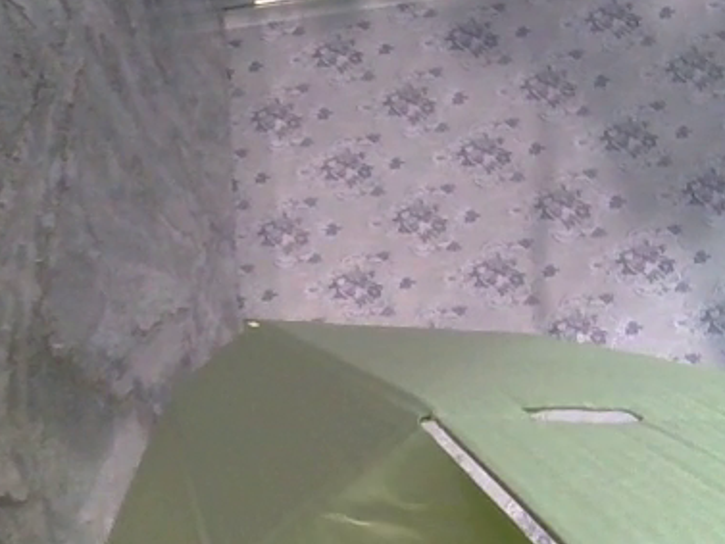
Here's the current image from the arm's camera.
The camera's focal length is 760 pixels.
If I'm looking through this camera, how far away is the spot at pixel 474,198? (Unit: millimetres) No need to be exact. Leave out the unit.
722
If I'm looking through this camera, how far away is the spot at pixel 112,254? (Unit: millimetres) No need to be exact. Leave out the unit.
353
If I'm looking through this camera, how far away is the spot at pixel 456,500? (Unit: millimetres) No need to be exact. Leave out the unit.
115
If I'm looking through this camera, how far away is the spot at pixel 518,448? (Unit: millimetres) No need to be exact. Leave out the unit.
126
If I'm looking through this camera, how far away is the spot at pixel 381,518? (Unit: millimetres) No need to be exact. Leave out the unit.
114
If I'm looking through this camera, how far away is the spot at pixel 191,181? (Unit: millimetres) No need to be exact. Leave out the unit.
511
Quick one: depth of the spot at pixel 225,118? (Unit: millimetres) No need to be exact. Leave out the unit.
647
